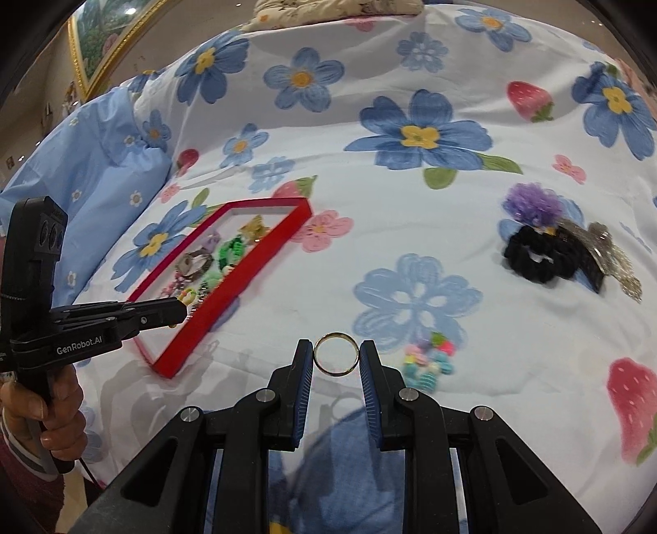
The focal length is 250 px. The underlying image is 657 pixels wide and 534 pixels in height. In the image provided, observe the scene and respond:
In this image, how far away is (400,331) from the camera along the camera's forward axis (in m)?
0.194

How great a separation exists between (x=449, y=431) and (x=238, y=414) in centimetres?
6.6

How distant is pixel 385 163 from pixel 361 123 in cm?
17.1

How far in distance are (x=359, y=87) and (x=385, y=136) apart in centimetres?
13.6

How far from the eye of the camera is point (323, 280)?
0.253 meters

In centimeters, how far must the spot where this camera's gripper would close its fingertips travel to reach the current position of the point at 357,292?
10.8

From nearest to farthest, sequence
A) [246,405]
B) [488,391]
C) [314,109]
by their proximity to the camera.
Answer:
1. [246,405]
2. [488,391]
3. [314,109]

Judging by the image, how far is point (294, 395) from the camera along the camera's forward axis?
8.0 cm

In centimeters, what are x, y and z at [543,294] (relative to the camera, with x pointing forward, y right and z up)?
(16.8, 18.6, -1.1)

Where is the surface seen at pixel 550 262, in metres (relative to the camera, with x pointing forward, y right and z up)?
(0.169, 0.198, 0.018)

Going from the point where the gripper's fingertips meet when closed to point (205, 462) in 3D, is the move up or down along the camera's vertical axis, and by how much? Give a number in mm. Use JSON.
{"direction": "down", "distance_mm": 17}

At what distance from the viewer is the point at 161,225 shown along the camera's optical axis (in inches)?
19.95

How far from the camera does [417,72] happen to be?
375 millimetres

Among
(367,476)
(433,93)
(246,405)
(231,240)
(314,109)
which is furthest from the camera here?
(314,109)

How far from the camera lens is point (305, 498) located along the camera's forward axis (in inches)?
4.35

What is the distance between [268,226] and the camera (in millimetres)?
365

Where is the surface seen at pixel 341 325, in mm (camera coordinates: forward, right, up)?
(211, 6, -36)

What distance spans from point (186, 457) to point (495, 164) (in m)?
0.481

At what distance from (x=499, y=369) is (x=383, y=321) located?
10.3cm

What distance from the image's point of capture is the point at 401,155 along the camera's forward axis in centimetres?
38.9

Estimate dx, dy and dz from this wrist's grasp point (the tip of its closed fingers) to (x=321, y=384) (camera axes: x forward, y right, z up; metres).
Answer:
(0.045, -0.010, -0.038)

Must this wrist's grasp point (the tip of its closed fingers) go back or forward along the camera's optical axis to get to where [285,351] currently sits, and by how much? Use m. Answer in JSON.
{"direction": "forward", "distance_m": 0.074}

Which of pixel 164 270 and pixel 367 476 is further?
pixel 164 270

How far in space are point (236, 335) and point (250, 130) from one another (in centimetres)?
55.3

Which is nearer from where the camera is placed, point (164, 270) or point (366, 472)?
point (366, 472)

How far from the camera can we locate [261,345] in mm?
213

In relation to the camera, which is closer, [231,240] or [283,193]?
[231,240]
